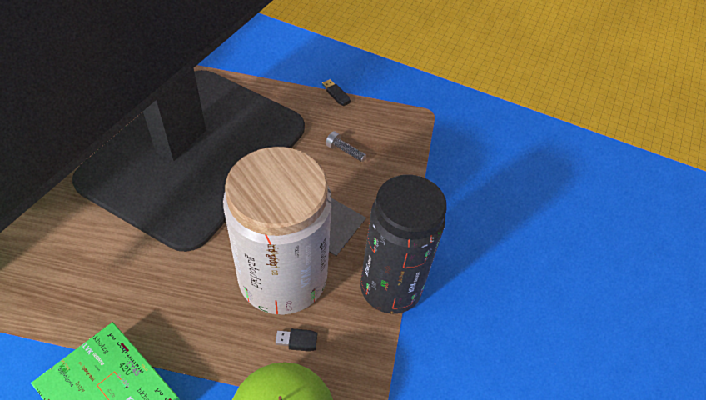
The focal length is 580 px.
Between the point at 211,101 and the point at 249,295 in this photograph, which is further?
the point at 211,101

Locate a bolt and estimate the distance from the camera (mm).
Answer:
(345,147), 655 mm

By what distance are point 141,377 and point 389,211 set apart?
9.50 inches

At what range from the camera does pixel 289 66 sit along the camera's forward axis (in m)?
0.749

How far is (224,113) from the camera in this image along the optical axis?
0.678 meters

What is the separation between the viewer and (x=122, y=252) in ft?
1.876

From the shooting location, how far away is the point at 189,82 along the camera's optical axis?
592 millimetres

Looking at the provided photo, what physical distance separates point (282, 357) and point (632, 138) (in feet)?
5.430

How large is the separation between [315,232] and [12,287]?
0.306m

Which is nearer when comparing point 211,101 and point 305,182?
point 305,182

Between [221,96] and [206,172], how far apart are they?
11.7cm

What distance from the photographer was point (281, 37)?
2.568 feet

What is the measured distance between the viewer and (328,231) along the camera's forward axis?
19.03 inches

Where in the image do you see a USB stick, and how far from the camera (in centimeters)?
(336, 92), 71.3 centimeters

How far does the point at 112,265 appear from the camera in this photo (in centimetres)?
56.3

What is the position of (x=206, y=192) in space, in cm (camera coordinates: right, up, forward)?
(-15.2, 0.8, 60.9)

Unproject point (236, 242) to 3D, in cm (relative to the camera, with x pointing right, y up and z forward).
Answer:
(-9.3, -3.3, 46.4)

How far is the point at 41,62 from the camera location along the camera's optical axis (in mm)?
411

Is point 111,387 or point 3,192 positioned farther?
point 111,387

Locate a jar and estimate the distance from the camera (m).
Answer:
(402,242), 0.451 m
